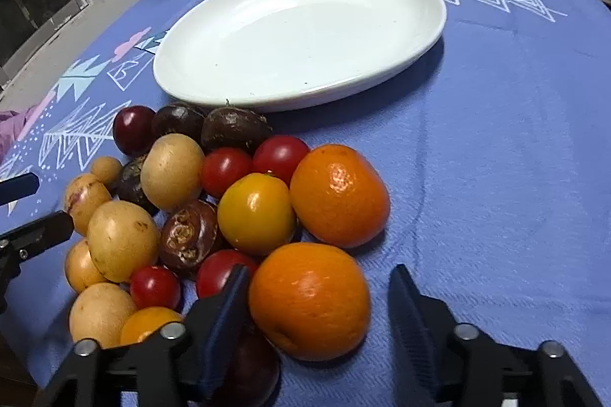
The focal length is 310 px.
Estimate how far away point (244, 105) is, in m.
0.170
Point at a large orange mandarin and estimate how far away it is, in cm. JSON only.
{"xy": [308, 294], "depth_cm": 9.9}
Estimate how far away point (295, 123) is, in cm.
20.0
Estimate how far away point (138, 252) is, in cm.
13.9
